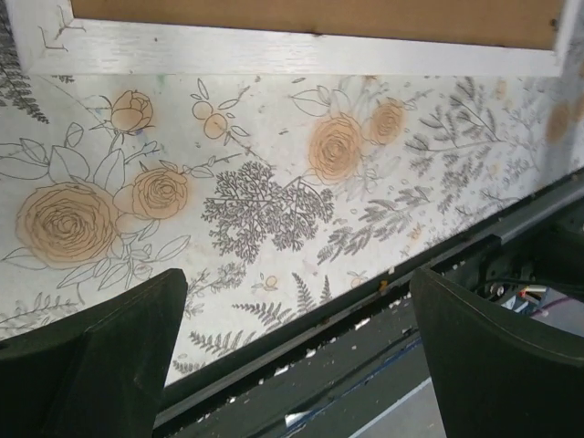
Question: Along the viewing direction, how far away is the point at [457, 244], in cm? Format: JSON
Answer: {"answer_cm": 34.5}

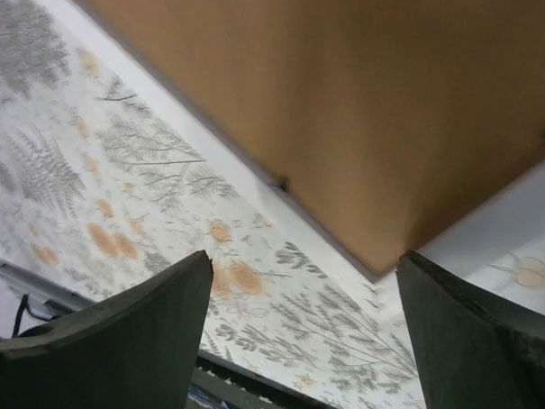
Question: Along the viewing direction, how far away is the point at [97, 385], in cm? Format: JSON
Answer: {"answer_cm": 7.2}

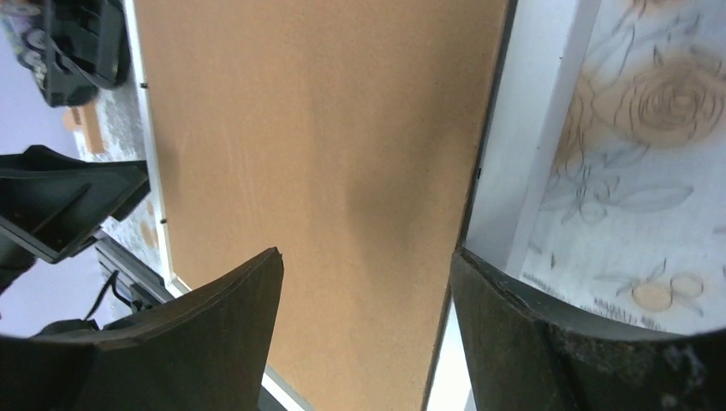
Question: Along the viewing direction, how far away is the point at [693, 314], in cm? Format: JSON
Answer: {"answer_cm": 12.5}

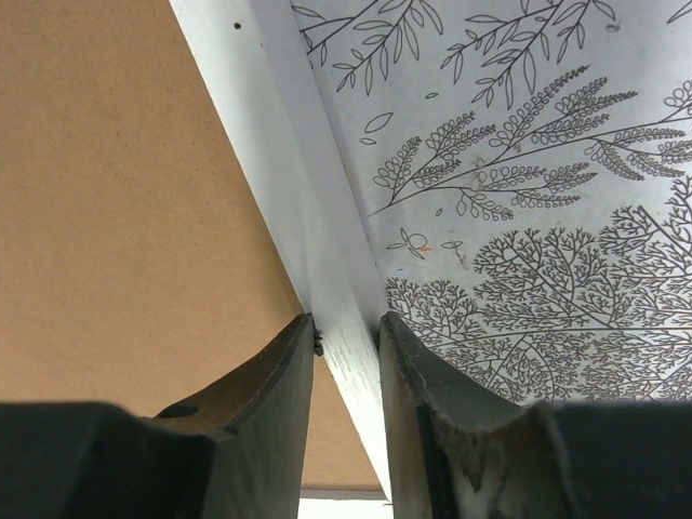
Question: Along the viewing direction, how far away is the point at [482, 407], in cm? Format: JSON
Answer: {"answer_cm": 7.4}

